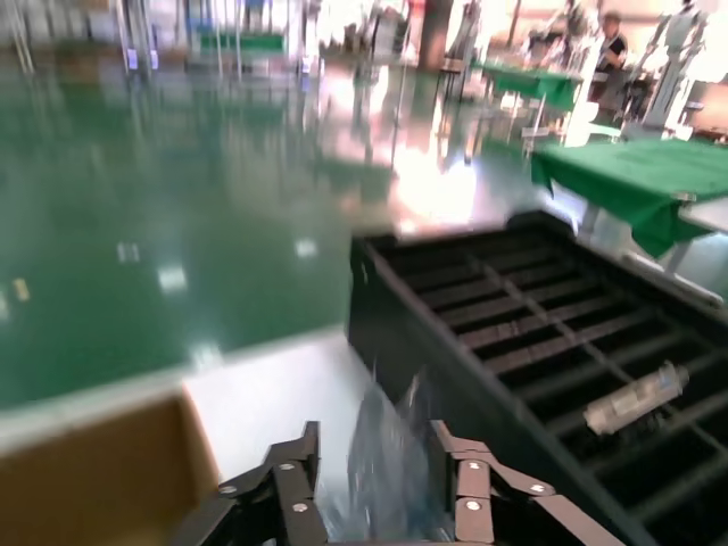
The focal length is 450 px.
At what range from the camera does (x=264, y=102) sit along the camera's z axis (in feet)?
17.79

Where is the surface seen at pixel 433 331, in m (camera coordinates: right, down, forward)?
(0.068, 0.057, 0.419)

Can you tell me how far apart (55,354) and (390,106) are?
201.82 inches

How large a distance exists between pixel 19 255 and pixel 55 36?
4257mm

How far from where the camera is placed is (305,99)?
18.903 feet

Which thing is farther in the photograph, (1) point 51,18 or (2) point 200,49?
(2) point 200,49

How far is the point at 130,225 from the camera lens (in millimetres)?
2561

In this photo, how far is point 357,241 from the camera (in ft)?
1.73

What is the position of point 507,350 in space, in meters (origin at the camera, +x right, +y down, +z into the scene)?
(0.155, 0.084, 0.470)

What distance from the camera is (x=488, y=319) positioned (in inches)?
19.58

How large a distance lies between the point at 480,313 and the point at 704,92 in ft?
20.53

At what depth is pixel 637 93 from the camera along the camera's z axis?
17.870 ft

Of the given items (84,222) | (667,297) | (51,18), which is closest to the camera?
(667,297)

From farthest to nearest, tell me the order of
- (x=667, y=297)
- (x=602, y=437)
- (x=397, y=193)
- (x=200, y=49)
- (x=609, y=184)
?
(x=200, y=49) → (x=397, y=193) → (x=609, y=184) → (x=667, y=297) → (x=602, y=437)

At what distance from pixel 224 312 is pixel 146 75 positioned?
4.99 metres

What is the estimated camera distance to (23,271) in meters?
2.08

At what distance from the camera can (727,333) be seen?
0.48 metres

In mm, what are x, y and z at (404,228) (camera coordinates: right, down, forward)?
(281, -277, 2904)

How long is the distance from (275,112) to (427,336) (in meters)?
5.17

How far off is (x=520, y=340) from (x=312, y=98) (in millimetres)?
5938

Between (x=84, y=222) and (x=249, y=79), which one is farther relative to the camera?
(x=249, y=79)

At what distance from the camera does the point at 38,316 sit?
5.988 feet

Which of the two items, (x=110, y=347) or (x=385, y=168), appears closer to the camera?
(x=110, y=347)
